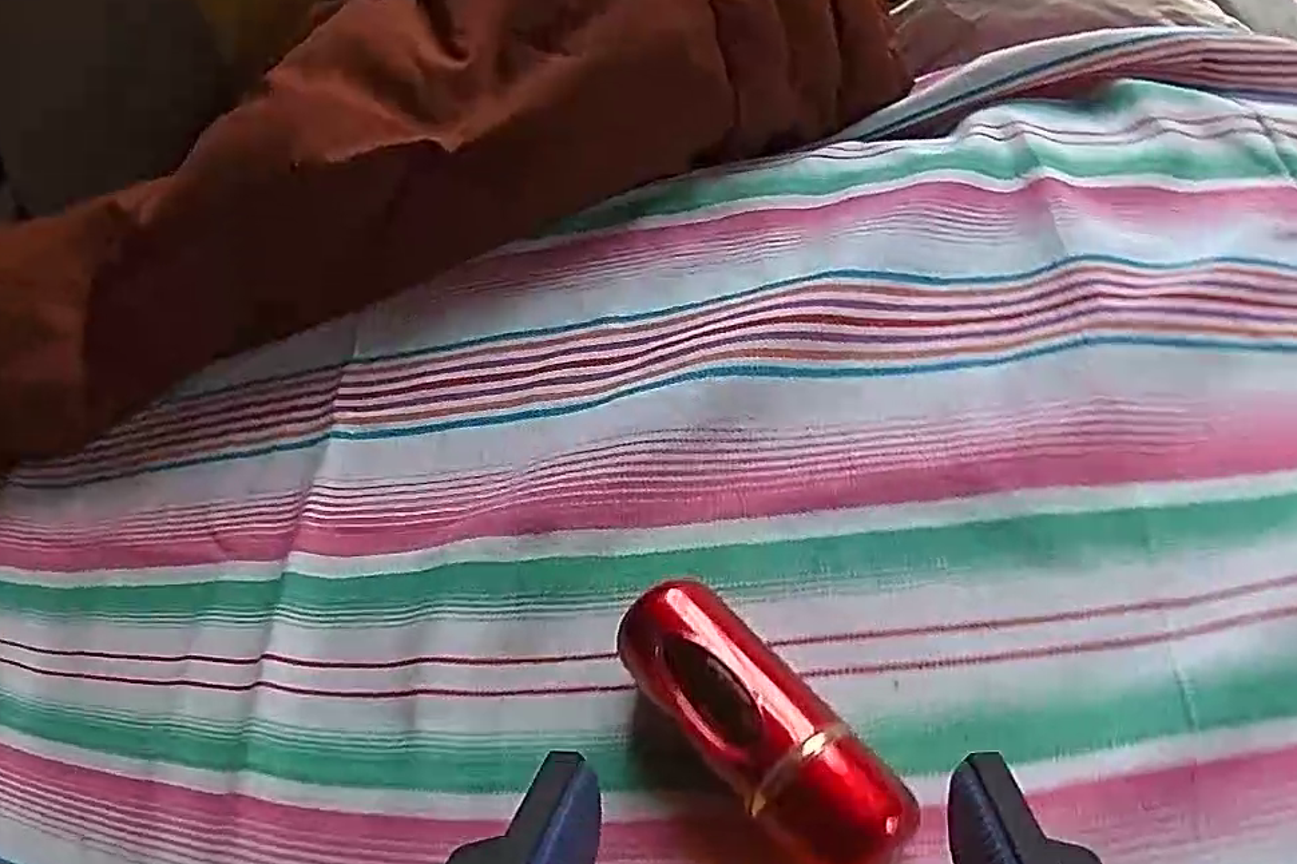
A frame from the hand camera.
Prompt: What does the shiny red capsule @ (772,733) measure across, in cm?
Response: 2.4 centimetres

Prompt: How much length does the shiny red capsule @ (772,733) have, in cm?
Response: 7.1 centimetres

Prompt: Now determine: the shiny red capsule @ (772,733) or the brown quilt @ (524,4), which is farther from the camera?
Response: the brown quilt

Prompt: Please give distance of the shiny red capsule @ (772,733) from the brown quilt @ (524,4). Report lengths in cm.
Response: 25.7 centimetres

